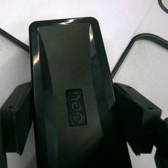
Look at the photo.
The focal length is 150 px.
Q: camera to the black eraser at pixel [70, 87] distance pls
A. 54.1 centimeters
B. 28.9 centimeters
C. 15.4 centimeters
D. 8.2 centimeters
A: D
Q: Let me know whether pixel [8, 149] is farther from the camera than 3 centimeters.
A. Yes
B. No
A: A
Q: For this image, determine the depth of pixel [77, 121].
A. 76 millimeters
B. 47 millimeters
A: A
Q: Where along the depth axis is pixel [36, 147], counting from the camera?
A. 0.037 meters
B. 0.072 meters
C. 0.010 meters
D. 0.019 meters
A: B
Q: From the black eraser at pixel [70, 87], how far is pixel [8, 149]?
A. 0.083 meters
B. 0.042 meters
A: B
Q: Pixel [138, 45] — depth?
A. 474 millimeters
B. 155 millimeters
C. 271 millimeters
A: B
